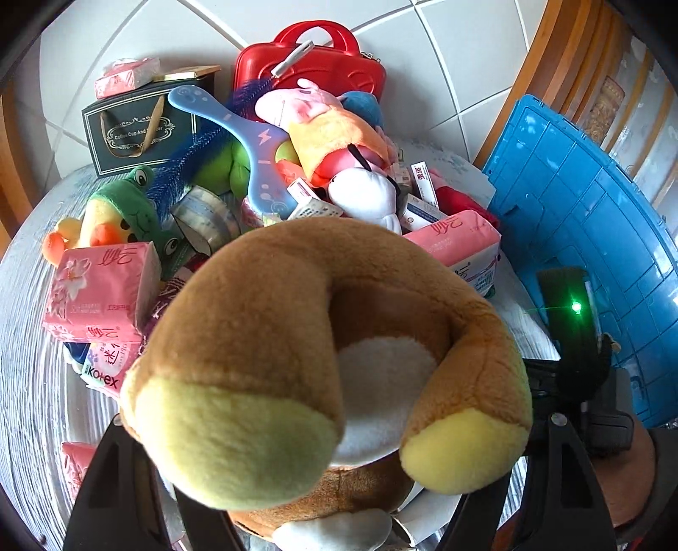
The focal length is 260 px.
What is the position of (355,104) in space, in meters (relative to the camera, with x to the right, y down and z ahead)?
(0.027, -0.309, 0.361)

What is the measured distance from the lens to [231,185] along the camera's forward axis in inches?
13.42

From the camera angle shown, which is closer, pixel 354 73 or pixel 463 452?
pixel 463 452

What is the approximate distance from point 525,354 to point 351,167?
1.227 feet

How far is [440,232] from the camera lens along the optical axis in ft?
0.677

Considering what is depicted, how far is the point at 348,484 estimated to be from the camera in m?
0.085

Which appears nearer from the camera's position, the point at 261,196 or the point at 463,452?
the point at 463,452

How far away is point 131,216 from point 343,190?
23.3 centimetres

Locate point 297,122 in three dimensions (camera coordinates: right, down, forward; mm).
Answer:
(-46, -182, 245)

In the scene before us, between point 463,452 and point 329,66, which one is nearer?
point 463,452

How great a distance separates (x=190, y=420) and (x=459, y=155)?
107.5 cm

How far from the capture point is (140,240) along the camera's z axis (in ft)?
0.725

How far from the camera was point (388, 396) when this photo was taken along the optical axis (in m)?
0.077

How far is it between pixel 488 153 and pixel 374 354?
1025 mm

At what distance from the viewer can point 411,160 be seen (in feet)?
1.986

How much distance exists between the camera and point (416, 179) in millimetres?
305

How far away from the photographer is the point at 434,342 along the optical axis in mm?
75
